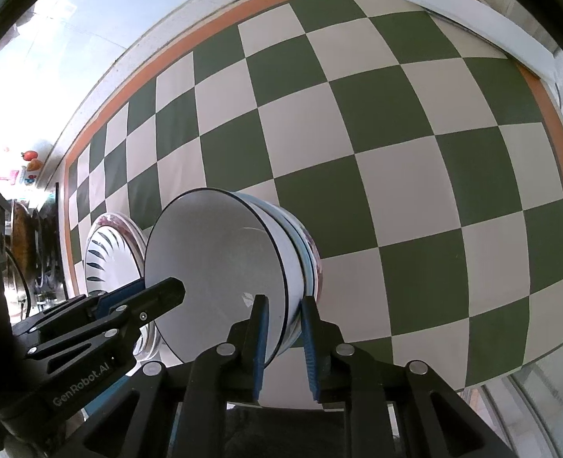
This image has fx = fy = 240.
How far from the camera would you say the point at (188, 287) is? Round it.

16 centimeters

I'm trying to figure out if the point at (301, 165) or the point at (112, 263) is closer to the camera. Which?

The point at (301, 165)

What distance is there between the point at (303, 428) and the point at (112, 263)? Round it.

34 centimeters

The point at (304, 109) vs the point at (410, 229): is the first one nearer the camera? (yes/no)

No

